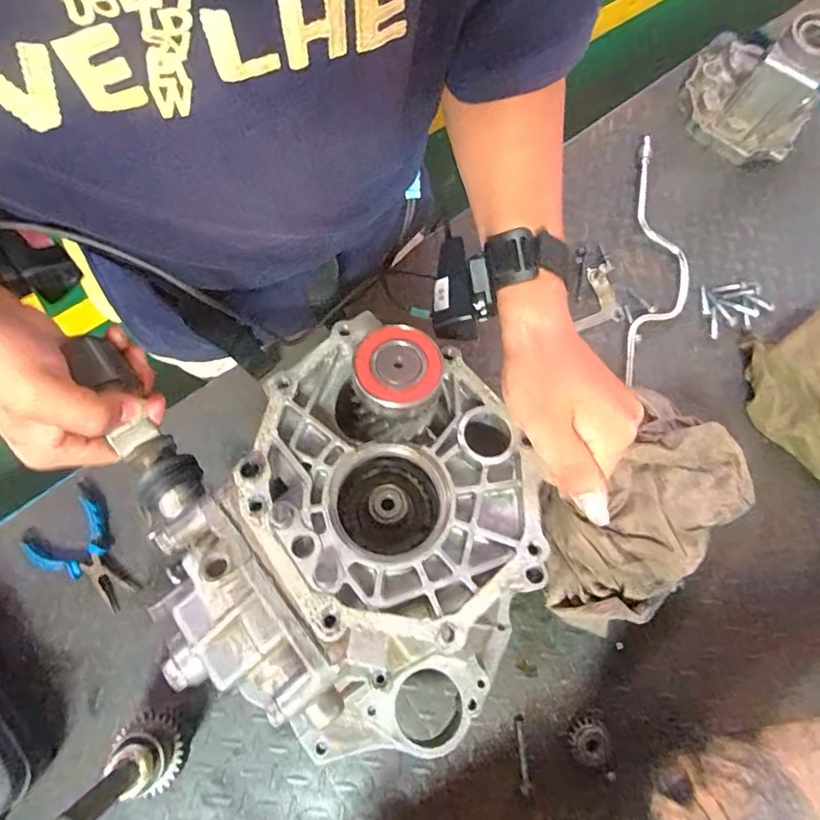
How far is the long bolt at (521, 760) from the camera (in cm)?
59.0
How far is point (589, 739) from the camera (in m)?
0.580
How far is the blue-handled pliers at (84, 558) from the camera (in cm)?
65.3
